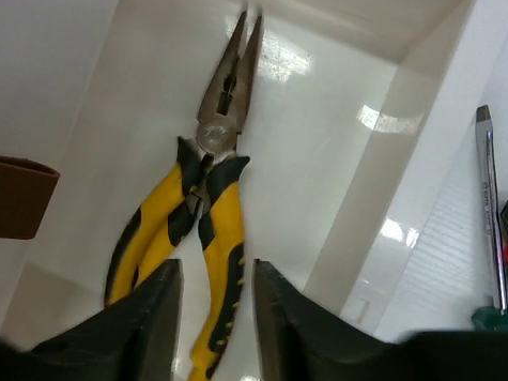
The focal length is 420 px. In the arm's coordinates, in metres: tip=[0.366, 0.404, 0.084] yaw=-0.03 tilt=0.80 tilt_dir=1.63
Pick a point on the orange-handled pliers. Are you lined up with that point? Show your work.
Orange-handled pliers: at (203, 177)
Spot straight below the gripper: (225, 250)
Error right in the picture ≈ -0.010 m
Error up in the picture ≈ 0.034 m
Picture right, in the arm's axes = (cos(yaw), sin(yaw)) = (cos(-0.03), sin(-0.03)) = (1.000, -0.030)
Picture up, in the arm's axes = (-sin(yaw), cos(yaw)) = (0.030, 1.000)
Move = error right × picture right + error up × picture up = -0.010 × (1.000, -0.030) + 0.034 × (0.030, 1.000) = (-0.009, 0.034) m
New position = tip + move = (0.366, 0.404) + (-0.009, 0.034) = (0.357, 0.438) m
Distance to move = √((-0.009)² + 0.034²) = 0.035 m
Lined up (within 0.02 m)? 0.035 ≥ 0.02, so no
